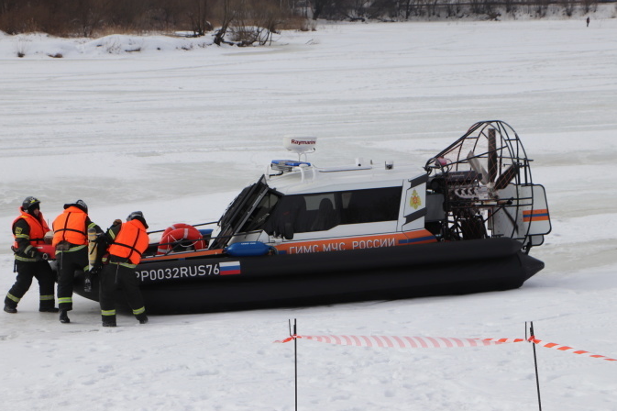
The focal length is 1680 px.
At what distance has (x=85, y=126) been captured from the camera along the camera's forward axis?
3962 centimetres

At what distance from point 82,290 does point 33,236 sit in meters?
0.79

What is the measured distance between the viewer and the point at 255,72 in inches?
2356

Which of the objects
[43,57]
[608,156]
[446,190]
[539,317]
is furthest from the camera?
[43,57]

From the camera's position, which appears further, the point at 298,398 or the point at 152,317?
the point at 152,317

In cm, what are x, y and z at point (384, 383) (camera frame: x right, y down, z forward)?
(54, 128, 1203)

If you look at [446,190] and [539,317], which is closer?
[539,317]

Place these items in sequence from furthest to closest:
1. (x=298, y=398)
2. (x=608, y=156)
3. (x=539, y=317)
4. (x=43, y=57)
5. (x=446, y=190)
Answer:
(x=43, y=57)
(x=608, y=156)
(x=446, y=190)
(x=539, y=317)
(x=298, y=398)

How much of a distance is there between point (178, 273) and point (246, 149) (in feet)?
59.6

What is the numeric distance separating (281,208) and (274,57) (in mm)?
54375

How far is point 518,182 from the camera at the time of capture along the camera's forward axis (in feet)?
60.1

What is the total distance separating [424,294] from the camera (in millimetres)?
17477

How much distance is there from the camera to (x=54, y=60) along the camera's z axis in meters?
67.2

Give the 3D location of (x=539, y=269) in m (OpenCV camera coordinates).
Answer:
(2.44, 0.67, 17.78)

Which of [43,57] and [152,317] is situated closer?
[152,317]

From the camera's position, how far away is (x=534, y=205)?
60.3ft

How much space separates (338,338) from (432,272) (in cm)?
366

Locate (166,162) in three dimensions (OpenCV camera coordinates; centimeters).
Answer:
(-275, -82, 3245)

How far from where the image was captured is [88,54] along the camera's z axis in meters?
70.3

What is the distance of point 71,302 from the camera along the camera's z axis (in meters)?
17.2

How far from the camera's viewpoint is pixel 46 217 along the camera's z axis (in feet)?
84.4

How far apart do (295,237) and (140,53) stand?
55.6 meters

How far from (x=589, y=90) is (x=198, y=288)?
32.4 meters
